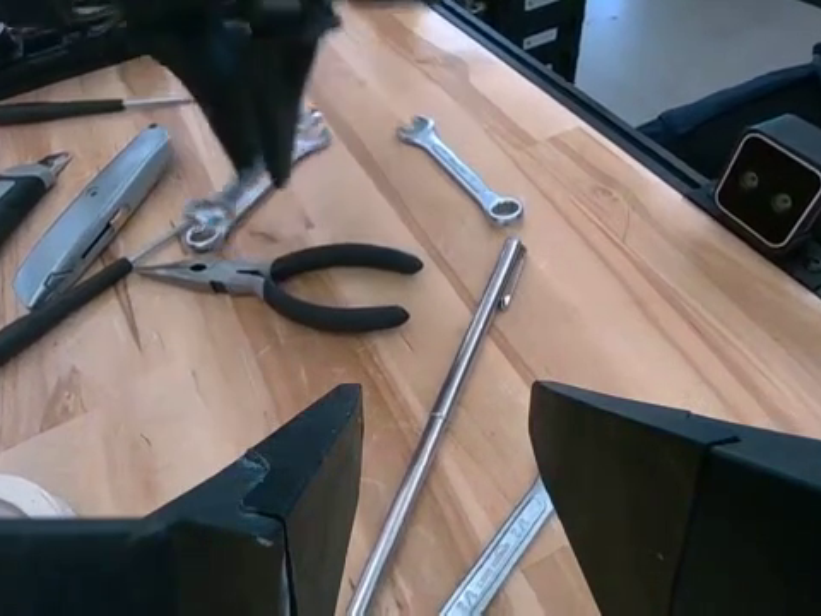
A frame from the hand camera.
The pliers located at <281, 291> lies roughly 19cm from the fingertips.
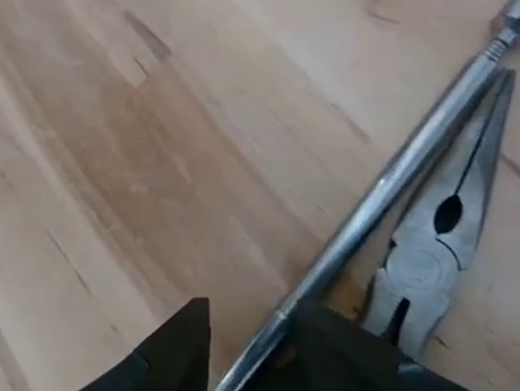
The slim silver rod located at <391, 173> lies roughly 5cm from the fingertips.
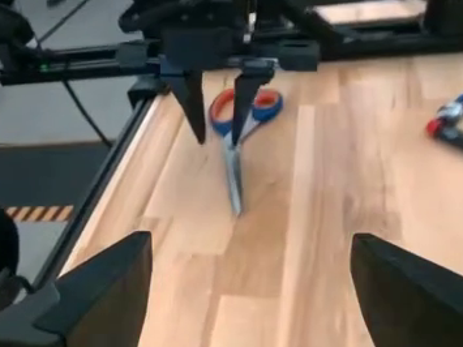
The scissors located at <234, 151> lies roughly 31cm from the fingertips.
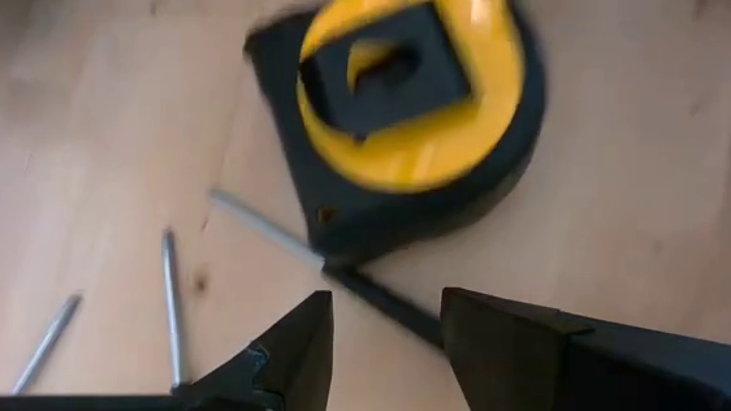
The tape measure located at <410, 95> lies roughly 5cm from the fingertips.
